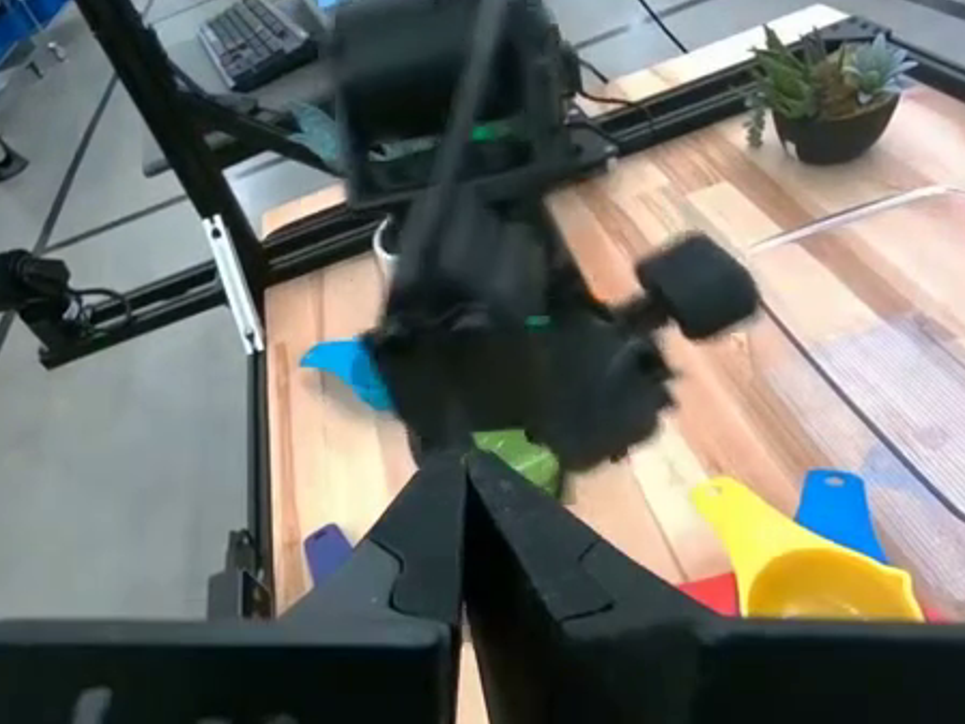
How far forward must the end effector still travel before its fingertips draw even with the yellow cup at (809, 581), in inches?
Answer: 8.2 inches
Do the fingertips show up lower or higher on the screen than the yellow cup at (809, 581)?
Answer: higher
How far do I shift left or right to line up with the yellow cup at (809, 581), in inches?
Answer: 8.3 inches right
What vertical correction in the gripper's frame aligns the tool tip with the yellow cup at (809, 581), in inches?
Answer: 7.2 inches down
